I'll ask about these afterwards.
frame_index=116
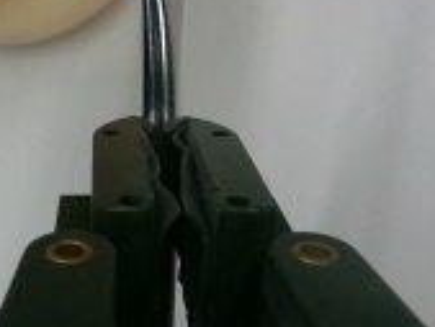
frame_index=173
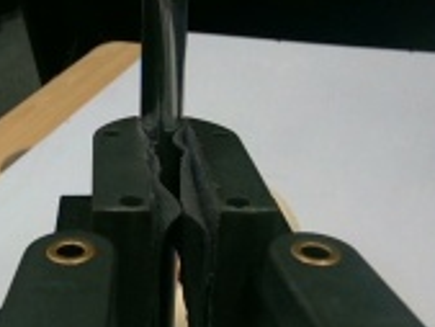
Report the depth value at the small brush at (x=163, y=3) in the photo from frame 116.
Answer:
0.113 meters
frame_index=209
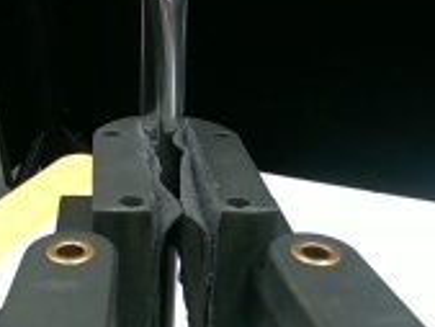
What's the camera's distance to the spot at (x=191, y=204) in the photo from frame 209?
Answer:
0.094 meters
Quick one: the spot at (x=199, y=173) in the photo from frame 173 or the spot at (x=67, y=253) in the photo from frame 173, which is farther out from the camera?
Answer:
The spot at (x=199, y=173) in the photo from frame 173
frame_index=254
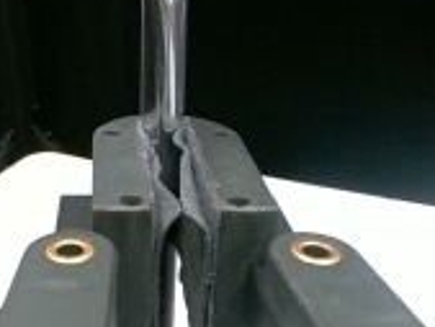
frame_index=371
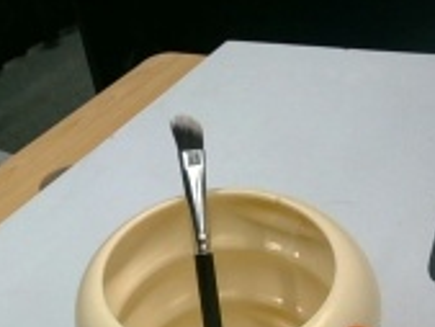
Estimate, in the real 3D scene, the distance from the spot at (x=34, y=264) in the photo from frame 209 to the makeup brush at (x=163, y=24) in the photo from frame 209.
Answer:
0.055 meters
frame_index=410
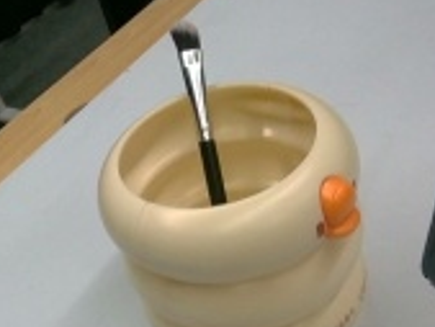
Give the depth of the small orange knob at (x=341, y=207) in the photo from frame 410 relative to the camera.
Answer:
0.196 meters
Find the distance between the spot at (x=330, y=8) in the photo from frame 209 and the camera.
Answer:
0.840 meters
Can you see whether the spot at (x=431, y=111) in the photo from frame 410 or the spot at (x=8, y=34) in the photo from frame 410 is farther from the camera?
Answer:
The spot at (x=8, y=34) in the photo from frame 410
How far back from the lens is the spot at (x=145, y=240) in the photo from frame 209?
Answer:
0.084 meters
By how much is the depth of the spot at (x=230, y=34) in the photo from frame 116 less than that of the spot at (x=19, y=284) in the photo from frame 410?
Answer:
0.127 meters
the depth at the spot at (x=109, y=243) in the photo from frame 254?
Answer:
0.077 meters
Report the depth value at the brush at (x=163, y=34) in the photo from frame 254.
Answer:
0.108 meters
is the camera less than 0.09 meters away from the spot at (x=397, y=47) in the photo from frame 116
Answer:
No
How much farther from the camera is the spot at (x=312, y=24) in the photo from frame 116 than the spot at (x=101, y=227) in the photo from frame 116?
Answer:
0.105 meters
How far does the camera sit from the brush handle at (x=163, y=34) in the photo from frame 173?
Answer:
0.106 meters
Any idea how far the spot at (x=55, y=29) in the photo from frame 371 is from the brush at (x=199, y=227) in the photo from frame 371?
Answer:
2.625 meters
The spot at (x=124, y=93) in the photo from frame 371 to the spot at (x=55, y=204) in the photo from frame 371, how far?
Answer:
0.219 meters
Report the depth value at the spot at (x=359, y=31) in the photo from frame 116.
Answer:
0.184 meters
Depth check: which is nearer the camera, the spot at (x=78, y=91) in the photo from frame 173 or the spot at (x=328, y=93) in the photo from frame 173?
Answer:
The spot at (x=328, y=93) in the photo from frame 173
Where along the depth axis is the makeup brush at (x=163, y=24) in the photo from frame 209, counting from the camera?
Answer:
0.106 meters
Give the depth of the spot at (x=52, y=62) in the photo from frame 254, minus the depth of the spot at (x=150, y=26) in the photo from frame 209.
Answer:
1.108 meters
